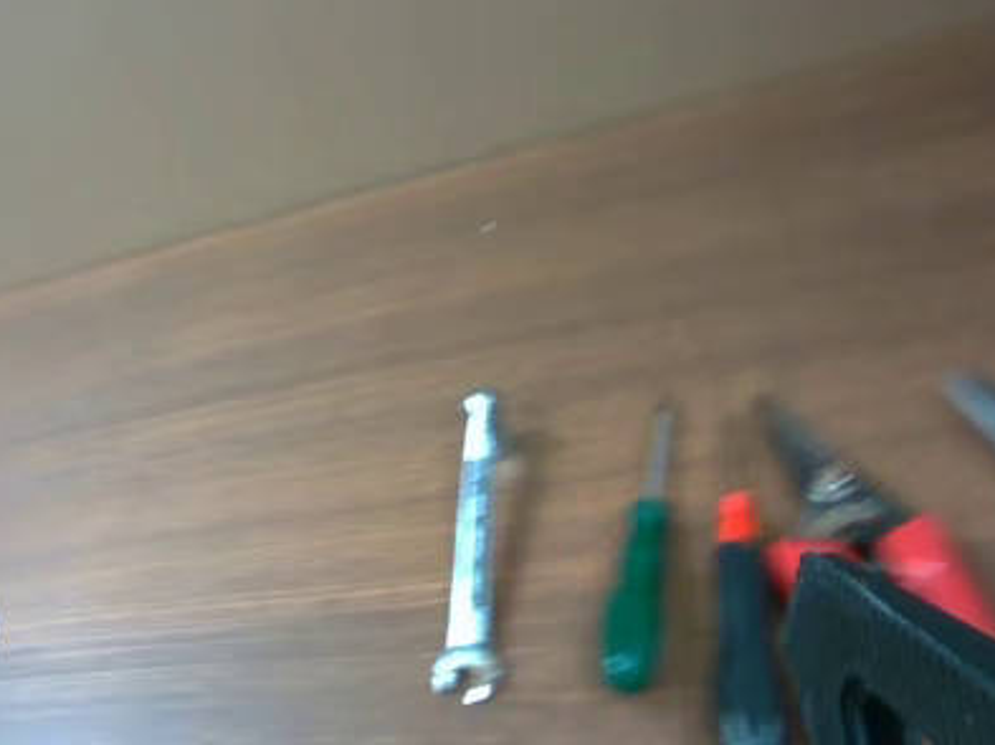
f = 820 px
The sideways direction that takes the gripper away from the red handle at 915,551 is left.
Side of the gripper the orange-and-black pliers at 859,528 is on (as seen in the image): right
